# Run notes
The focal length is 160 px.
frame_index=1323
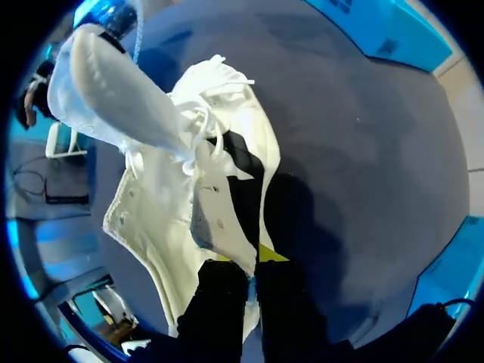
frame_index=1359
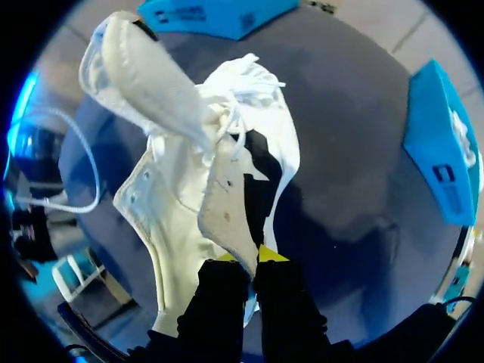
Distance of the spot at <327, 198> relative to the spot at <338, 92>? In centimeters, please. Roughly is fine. Approximately 19 centimetres.
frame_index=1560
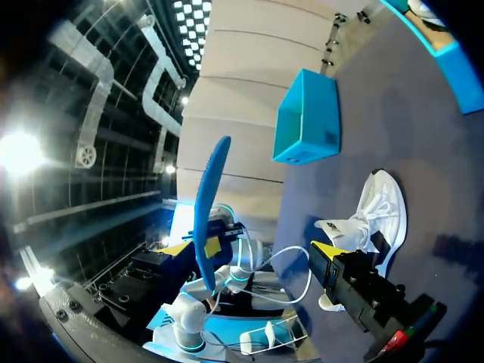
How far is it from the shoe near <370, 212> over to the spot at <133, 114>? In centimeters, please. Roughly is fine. 551 centimetres
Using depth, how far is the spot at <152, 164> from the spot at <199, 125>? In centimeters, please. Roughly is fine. 457 centimetres
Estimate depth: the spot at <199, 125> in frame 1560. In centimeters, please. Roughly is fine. I'd estimate 181 centimetres.
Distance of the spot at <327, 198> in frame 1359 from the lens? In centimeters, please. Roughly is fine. Around 22 centimetres.
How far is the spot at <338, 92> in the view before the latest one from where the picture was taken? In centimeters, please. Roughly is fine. Estimated at 22 centimetres.
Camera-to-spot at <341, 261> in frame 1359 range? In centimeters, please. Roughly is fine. About 22 centimetres from the camera.
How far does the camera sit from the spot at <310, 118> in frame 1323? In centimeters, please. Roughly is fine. 17 centimetres.
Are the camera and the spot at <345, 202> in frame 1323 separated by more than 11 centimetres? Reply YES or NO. YES
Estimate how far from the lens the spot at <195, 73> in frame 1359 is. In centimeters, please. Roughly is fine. Looks like 24 centimetres.
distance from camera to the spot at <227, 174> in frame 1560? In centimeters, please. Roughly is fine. Its depth is about 200 centimetres.
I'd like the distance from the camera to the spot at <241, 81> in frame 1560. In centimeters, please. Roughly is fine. Around 194 centimetres.
